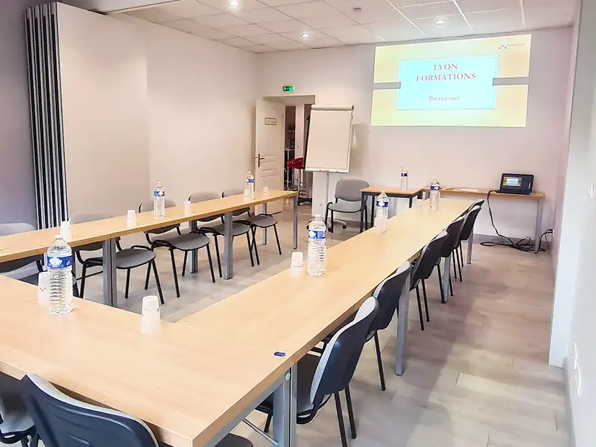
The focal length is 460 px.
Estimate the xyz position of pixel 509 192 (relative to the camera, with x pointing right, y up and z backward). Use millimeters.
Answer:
(2815, 441, -6416)

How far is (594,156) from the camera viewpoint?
104 inches

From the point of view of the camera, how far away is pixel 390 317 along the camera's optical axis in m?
2.51

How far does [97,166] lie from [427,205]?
3.61m

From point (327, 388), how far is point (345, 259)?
3.61ft

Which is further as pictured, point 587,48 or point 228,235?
point 228,235

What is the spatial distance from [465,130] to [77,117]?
520cm

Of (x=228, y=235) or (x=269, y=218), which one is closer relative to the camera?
(x=228, y=235)

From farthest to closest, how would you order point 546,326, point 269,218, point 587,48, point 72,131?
point 269,218 > point 72,131 > point 546,326 > point 587,48

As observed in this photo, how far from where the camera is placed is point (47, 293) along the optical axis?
1913 millimetres

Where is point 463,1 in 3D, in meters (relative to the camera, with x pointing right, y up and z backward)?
(1.70, 2.33, -4.81)

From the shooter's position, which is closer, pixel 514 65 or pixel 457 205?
pixel 457 205

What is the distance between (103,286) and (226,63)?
15.1ft

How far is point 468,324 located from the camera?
3.81m

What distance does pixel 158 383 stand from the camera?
134 cm

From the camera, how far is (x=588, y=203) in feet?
9.28

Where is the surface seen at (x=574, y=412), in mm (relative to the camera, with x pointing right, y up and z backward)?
(1325, -904, -2394)

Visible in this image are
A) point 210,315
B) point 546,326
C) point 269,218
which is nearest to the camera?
point 210,315

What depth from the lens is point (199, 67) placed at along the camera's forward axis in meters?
6.81

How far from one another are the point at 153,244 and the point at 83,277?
836 mm

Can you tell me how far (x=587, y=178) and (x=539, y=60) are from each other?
405 centimetres

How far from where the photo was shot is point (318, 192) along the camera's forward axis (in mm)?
7996

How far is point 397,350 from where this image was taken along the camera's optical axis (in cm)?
306
